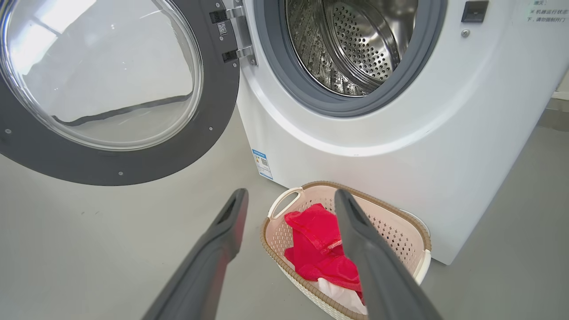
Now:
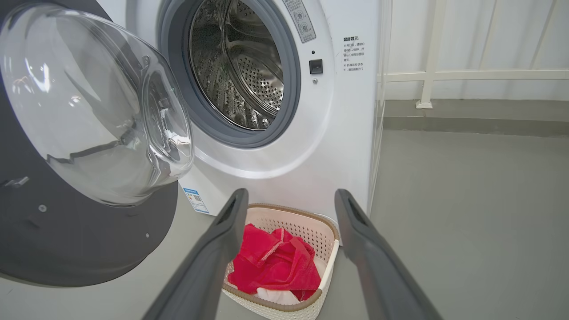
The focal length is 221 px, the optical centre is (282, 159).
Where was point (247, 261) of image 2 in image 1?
[311, 244]
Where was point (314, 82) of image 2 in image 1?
[464, 34]
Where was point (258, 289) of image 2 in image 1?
[320, 279]
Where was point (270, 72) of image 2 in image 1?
[371, 26]
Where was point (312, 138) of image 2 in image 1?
[431, 116]
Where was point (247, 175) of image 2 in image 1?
[325, 148]
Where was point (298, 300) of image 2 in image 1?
[365, 305]
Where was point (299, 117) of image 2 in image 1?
[421, 84]
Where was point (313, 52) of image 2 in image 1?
out of view
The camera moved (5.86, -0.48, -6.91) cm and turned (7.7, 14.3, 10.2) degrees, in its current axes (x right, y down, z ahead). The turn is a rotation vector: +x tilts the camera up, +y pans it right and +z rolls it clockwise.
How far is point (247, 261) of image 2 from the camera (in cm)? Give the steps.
Match in image 1: (311, 244)
Lens distortion: small
Without the rotation = (311, 244) rotated by (-7.7, -14.3, -10.2) degrees = (274, 277)
Parallax in x = 274 - 247 = 27 px
Pixels from centre = 274 - 282 = -8 px
Depth = (focal length · move right - pixels from centre · move ahead) / parallax = (221 · 5.86 - (-8) · (-6.91)) / 27 = (1295.06 - 55.28) / 27 = 1239.78 / 27 = 45.9 cm
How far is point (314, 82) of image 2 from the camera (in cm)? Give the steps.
Match in image 1: (464, 34)
Lens distortion: too large to triangulate
Depth by eye ≈ 36.0 cm
